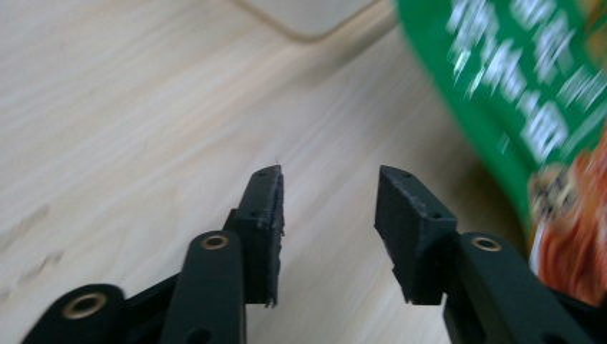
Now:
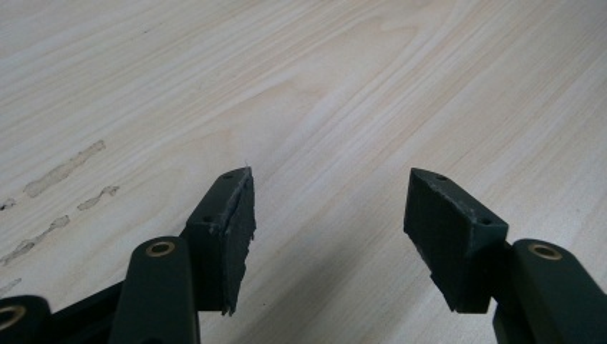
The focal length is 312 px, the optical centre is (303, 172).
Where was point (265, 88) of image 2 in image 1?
[208, 144]
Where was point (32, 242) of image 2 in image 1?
out of view
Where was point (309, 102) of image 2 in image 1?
[250, 155]
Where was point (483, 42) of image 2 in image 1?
[406, 90]
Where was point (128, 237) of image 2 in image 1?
hidden
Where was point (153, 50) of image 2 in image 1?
[99, 111]
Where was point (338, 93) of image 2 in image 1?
[277, 146]
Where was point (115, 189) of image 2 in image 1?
[59, 256]
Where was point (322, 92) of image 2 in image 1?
[262, 145]
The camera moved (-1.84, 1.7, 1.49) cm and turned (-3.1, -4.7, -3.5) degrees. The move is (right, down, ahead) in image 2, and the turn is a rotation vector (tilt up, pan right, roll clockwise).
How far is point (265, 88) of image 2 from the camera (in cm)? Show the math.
Match in image 1: (208, 144)
Lens distortion: small
Without the rotation = (208, 144) rotated by (3.1, 4.7, 3.5) degrees = (237, 123)
Disparity in y = 123 − 88 = 35 px
Pixels from centre = 123 − 172 = -49 px
Depth = (focal length × move down − pixels from centre × move ahead) ÷ disparity = (312 × 1.7 − (-49) × 1.49) ÷ 35 = (530.4 − (-73.01)) ÷ 35 = 603.41 ÷ 35 = 17.2 cm
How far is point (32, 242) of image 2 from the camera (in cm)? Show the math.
Match in image 1: out of view, so can't triangulate
Depth ≈ 13.4 cm
